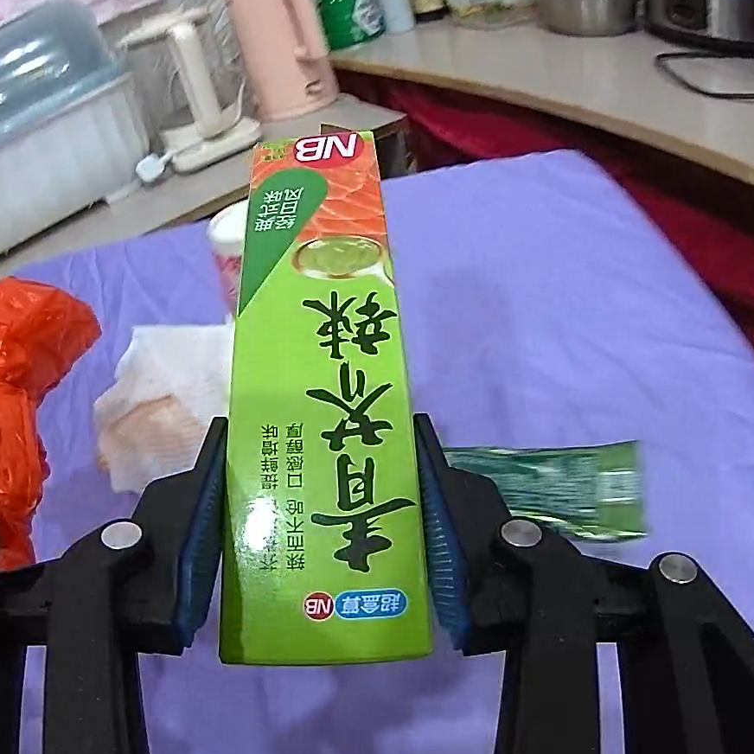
| nearer to lens (the tall green carton at (323,412) / the flattened green drink carton at (561,486)) | tall green carton |
| object width the tall green carton at (323,412) (millimeters) | 39 |
